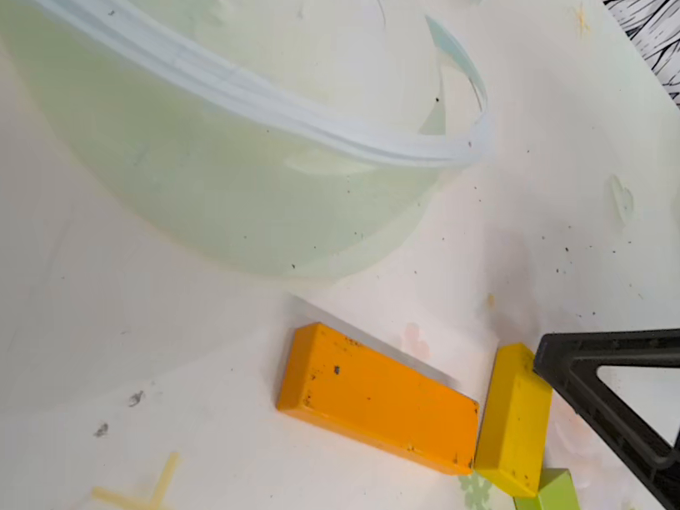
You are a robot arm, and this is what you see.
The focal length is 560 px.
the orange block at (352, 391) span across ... 2.9 centimetres.
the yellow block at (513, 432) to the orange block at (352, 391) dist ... 9.0 centimetres.
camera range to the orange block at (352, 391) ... 19.2 centimetres.
